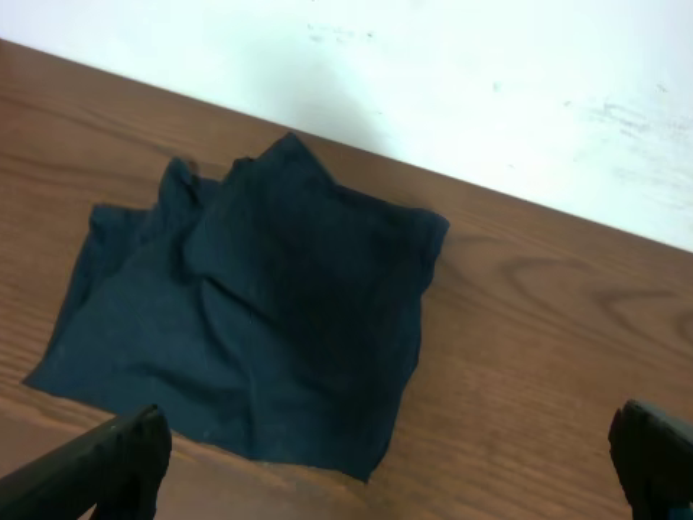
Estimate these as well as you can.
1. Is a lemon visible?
no
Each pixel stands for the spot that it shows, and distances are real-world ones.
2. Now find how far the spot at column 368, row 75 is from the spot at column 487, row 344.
about 28.6 centimetres
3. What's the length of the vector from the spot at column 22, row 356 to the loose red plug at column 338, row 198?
not visible
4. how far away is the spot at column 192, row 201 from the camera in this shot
about 44.4 centimetres
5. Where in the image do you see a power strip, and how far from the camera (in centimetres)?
not visible
